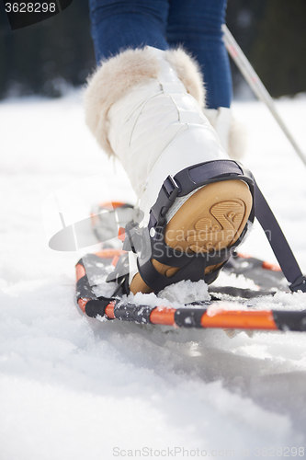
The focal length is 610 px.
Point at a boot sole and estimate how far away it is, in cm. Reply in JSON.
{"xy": [205, 224], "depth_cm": 70.1}
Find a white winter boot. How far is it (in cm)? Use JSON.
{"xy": [168, 166], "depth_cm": 72.4}
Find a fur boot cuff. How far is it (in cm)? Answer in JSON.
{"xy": [130, 77], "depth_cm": 78.4}
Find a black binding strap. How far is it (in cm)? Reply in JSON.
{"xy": [157, 226], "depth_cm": 71.7}
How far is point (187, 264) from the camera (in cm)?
73.3
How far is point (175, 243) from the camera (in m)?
0.72
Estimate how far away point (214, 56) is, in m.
0.98
